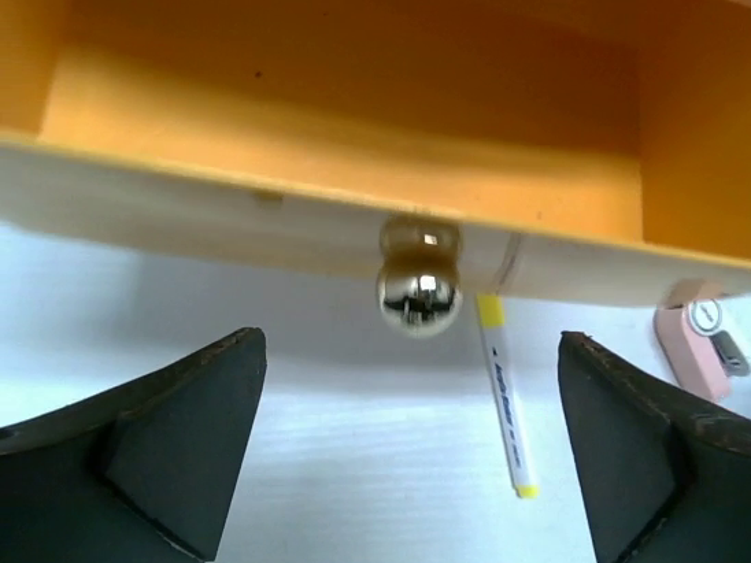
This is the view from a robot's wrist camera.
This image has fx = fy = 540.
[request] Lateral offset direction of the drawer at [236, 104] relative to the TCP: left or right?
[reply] From the hand's current position, the drawer at [236, 104] is to the left.
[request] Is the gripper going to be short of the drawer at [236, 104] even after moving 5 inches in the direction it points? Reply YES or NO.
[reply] NO
